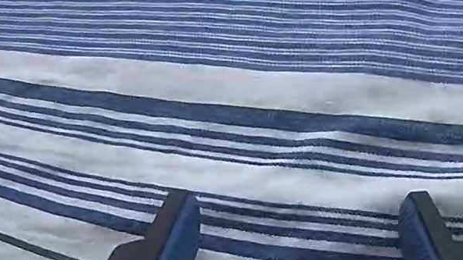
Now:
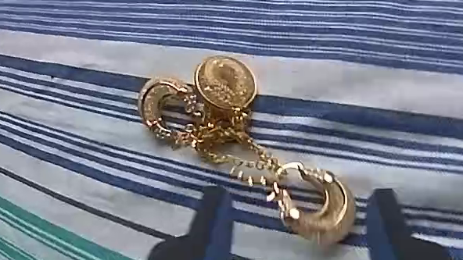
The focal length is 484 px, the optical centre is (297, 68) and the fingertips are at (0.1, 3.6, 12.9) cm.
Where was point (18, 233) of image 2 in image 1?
out of view
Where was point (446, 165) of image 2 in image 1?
out of view
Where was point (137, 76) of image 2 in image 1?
[108, 93]
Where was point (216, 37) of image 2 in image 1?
[213, 52]
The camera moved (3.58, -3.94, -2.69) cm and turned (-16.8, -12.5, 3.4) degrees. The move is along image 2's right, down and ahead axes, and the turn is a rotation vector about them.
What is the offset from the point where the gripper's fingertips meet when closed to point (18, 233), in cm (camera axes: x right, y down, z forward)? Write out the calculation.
Same point in image 1: out of view, so can't triangulate
Depth by eye ≈ 19.0 cm
Right of the camera ≈ -13.1 cm
Down from the camera ≈ 7.7 cm
From the fingertips = (right, down, depth) - fingertips = (-13.1, 7.7, 19.0) - (0.1, 3.6, 12.9) = (-13.2, 4.1, 6.1) cm
Between the fingers? no
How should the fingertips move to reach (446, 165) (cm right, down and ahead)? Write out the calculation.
Same point in image 1: out of view, so can't triangulate
Depth by eye ≈ 13.9 cm
Right of the camera ≈ 4.5 cm
Down from the camera ≈ 2.9 cm
From the fingertips = (right, down, depth) - fingertips = (4.5, 2.9, 13.9) - (0.1, 3.6, 12.9) = (4.4, -0.7, 1.0) cm
Between the fingers? maybe
